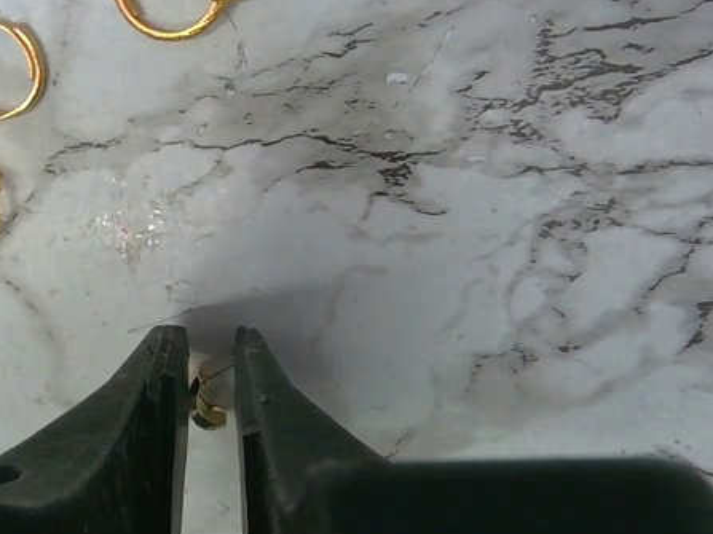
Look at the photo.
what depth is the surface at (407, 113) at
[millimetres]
130
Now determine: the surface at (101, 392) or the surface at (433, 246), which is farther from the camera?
surface at (433, 246)
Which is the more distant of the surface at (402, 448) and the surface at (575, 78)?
surface at (402, 448)
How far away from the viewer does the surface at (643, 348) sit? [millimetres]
145
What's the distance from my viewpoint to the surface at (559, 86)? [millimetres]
126
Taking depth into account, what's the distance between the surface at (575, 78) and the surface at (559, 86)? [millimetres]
3
